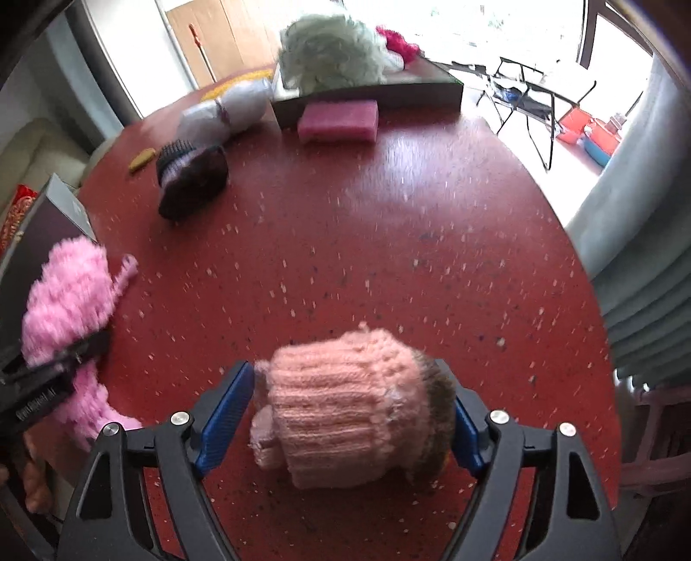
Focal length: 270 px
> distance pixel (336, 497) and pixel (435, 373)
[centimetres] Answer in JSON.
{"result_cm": 7.7}
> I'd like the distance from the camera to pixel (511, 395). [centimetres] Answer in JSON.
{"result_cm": 10.3}
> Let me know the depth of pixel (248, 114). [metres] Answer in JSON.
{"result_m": 0.215}
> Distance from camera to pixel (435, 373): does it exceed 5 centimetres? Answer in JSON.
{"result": true}
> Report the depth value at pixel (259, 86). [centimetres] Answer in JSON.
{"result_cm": 20.2}
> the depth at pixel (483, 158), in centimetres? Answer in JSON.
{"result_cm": 17.7}
